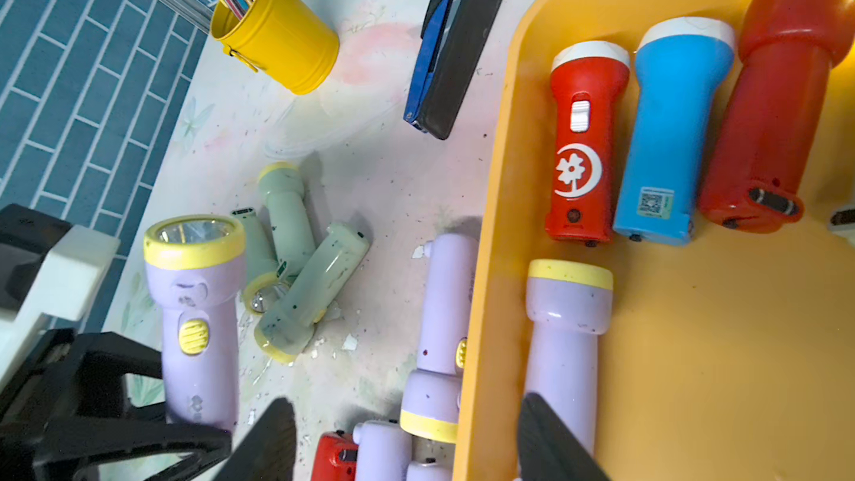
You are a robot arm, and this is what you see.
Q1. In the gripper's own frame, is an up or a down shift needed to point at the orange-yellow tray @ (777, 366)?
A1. down

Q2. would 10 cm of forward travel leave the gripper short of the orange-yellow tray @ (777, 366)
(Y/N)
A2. N

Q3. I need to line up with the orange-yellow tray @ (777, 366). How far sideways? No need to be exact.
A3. 18 cm right

